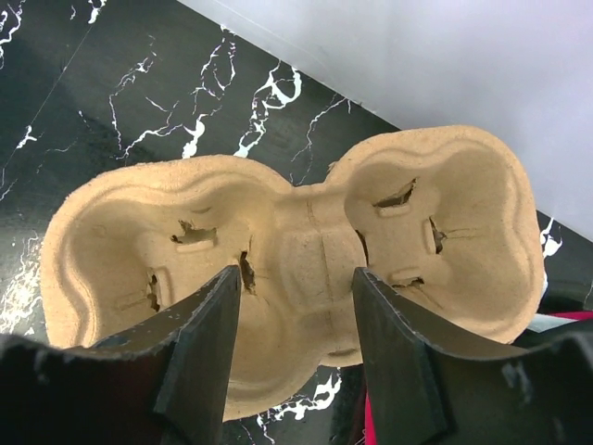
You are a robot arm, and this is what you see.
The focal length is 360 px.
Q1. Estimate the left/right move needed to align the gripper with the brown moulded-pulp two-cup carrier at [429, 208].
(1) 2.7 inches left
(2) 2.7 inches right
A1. (2)

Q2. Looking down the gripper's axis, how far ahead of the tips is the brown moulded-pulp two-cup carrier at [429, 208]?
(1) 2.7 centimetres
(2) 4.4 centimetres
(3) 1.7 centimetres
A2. (2)

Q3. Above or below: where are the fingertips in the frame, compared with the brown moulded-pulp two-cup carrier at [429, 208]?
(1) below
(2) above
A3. (1)

